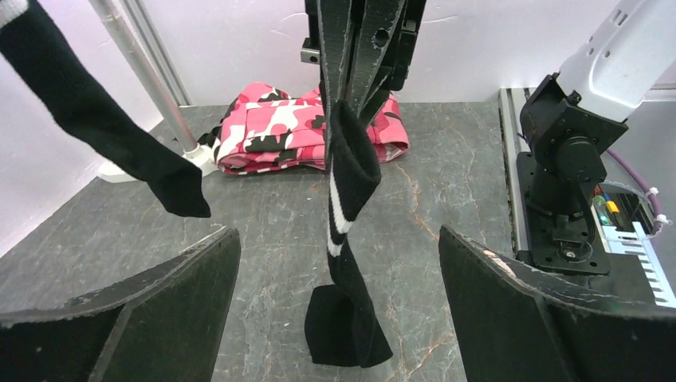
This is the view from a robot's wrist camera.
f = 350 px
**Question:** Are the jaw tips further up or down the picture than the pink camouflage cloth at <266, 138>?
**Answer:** In the picture, the jaw tips appear further down.

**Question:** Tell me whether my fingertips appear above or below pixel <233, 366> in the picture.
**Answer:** The fingertips appear above pixel <233, 366> in the picture.

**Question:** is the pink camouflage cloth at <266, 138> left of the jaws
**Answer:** Yes.

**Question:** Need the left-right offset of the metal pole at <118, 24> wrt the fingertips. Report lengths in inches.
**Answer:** About 10.7 inches left, I think.

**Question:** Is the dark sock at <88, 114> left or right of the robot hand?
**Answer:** Left.

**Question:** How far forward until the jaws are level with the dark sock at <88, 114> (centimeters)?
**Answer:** Approximately 10.8 centimeters.

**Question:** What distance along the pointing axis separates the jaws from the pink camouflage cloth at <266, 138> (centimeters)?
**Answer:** 31.8 centimeters or so.

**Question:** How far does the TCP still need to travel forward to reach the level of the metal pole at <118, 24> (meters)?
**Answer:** Something like 0.347 meters.

